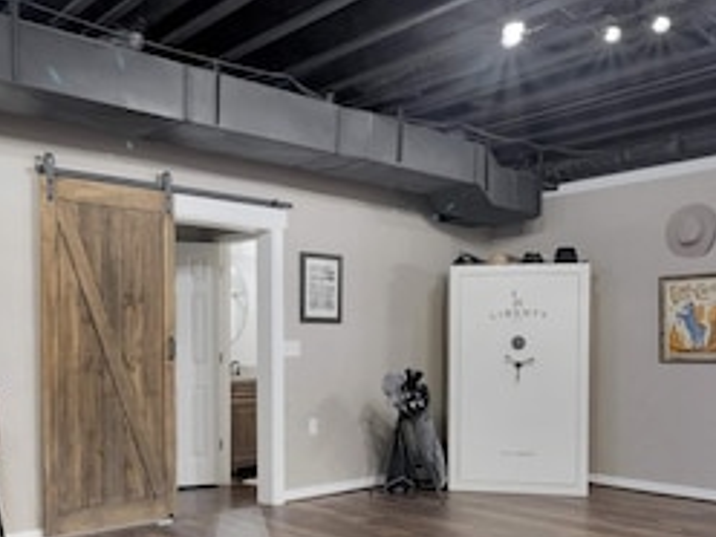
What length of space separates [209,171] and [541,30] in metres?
2.18

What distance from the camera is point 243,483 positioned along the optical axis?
6.14 meters

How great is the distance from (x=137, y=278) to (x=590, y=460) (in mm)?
4060

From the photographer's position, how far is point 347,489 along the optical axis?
18.9 feet

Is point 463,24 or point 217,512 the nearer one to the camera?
point 463,24

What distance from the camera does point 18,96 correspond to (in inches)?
147

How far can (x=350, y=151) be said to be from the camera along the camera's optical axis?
5041 mm

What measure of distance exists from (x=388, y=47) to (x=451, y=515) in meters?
2.94

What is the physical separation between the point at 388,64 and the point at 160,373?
2.29m

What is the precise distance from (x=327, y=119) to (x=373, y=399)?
231 cm

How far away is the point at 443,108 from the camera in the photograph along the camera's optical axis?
18.2ft

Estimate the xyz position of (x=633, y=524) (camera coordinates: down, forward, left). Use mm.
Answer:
(1643, 4858, -1723)

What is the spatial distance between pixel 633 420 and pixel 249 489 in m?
3.10

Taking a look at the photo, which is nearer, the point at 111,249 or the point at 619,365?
the point at 111,249

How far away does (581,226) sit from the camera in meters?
6.70

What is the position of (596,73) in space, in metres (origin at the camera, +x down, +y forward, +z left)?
(-1.12, 4.93, -1.39)

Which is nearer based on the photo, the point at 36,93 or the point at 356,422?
the point at 36,93

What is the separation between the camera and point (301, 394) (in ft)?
18.2

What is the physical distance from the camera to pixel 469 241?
7.01 meters

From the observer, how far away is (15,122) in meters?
4.19

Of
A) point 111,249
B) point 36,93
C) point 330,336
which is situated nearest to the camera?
point 36,93

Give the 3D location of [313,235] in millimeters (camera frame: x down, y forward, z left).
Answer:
(-211, 5695, 358)

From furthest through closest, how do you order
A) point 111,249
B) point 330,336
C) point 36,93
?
point 330,336 → point 111,249 → point 36,93
